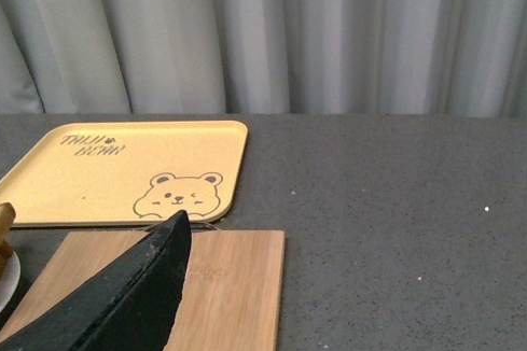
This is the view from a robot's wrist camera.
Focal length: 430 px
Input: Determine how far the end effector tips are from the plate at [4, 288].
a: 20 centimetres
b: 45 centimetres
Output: b: 45 centimetres
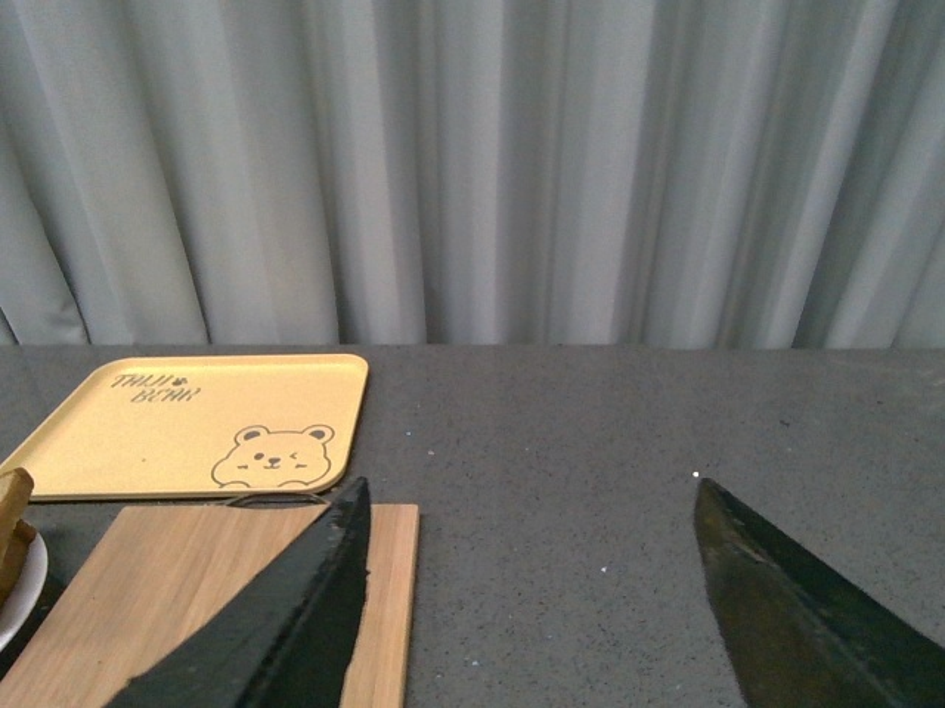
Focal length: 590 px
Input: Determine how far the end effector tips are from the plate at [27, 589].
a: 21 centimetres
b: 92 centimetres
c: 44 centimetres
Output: c: 44 centimetres
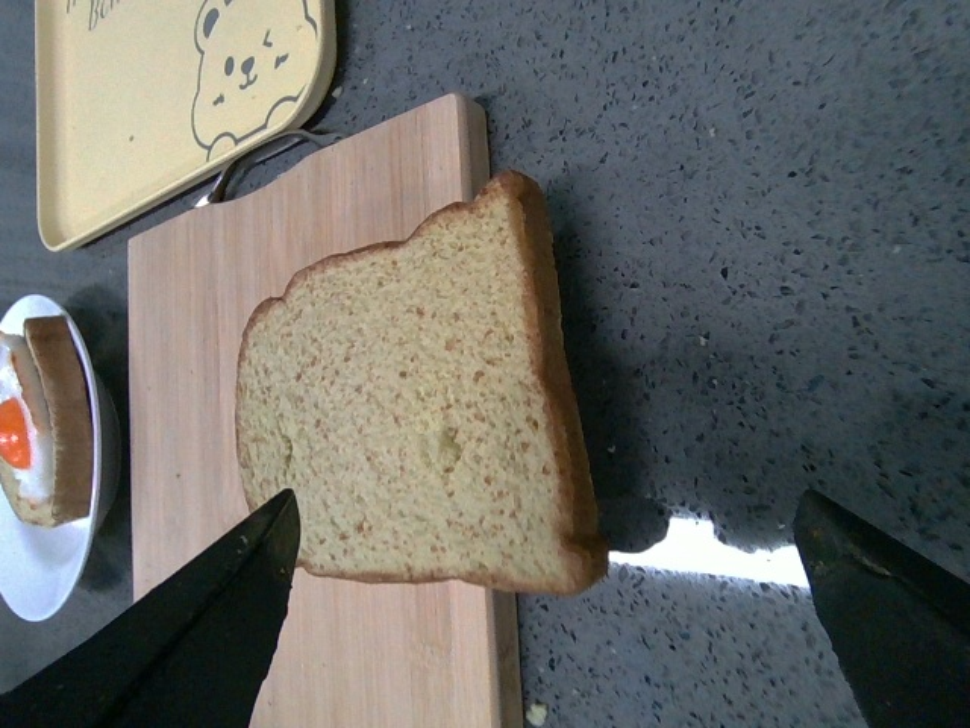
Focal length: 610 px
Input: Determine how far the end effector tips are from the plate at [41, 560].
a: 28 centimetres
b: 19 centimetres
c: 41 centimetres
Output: c: 41 centimetres
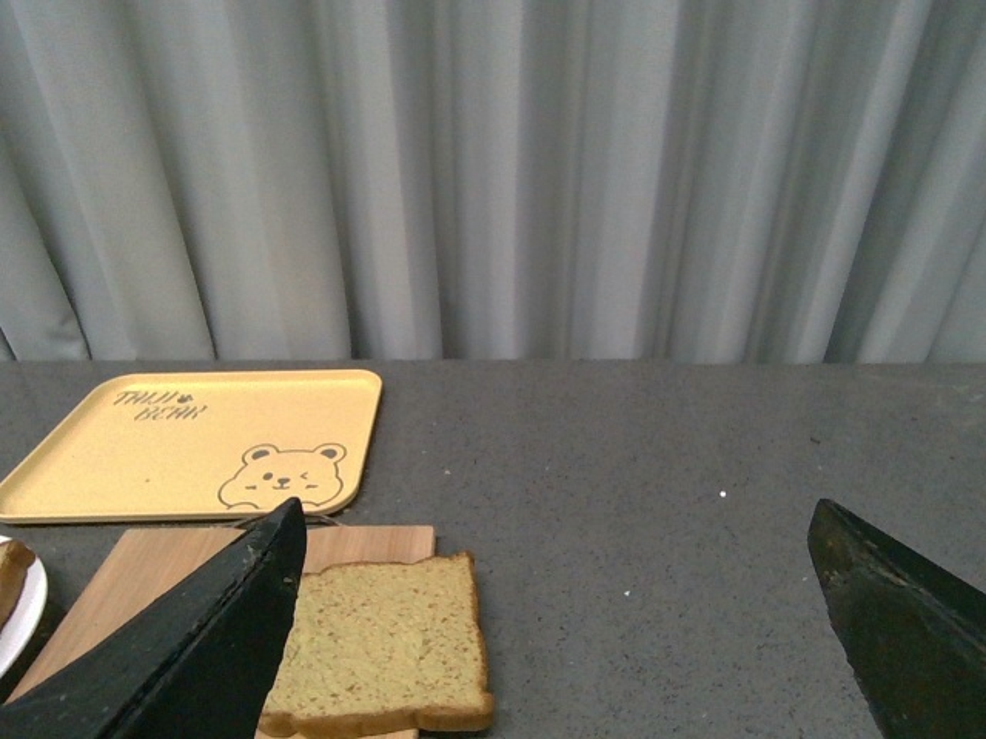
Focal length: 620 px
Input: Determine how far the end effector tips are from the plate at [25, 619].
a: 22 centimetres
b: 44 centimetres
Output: b: 44 centimetres
